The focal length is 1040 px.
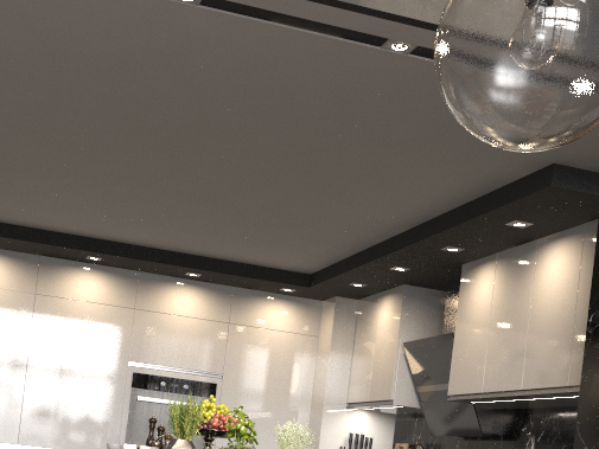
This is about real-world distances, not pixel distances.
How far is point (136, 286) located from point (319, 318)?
1.47m

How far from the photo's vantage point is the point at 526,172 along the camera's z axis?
16.1 feet

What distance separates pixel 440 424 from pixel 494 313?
125cm

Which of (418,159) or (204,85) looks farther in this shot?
(418,159)

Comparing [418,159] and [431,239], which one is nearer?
[418,159]

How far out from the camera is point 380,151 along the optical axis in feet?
15.9

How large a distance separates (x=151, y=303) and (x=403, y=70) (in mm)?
4356

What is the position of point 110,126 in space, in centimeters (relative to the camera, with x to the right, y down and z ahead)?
(-86, -44, 489)

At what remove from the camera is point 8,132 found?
16.9ft

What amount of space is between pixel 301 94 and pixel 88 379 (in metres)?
4.04

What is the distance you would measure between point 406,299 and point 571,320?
216 cm

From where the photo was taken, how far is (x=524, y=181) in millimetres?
4961

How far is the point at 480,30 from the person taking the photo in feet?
4.13

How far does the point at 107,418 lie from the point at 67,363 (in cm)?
51

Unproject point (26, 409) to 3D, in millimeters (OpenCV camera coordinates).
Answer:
(-1996, 1325, 7424)

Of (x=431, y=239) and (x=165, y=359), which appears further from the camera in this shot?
(x=165, y=359)

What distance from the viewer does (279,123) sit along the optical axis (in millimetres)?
4622

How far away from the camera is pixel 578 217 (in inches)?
204

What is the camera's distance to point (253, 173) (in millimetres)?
5395

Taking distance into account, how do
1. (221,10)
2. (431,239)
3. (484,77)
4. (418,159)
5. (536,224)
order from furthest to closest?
(431,239)
(536,224)
(418,159)
(221,10)
(484,77)

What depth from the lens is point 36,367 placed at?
7504mm

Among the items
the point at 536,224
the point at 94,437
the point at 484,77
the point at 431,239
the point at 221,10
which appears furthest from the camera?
the point at 94,437

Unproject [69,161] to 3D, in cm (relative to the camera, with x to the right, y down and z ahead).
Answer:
(-120, -32, 554)
